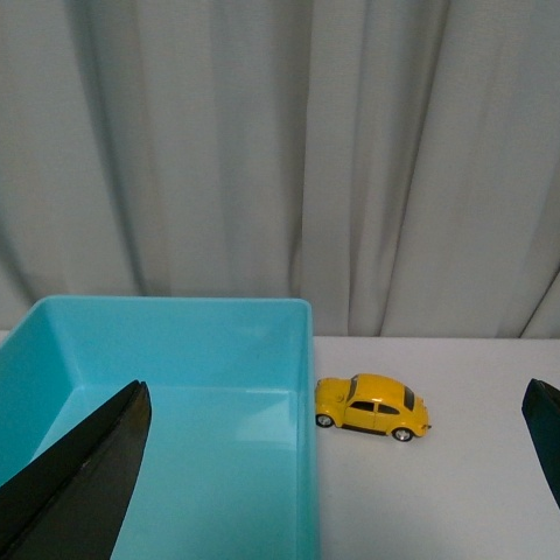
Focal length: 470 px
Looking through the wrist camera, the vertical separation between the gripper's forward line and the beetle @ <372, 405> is 0.217 meters down.
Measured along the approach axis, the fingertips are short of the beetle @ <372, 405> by 0.216 meters.
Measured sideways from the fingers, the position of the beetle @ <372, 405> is 0.064 meters right.
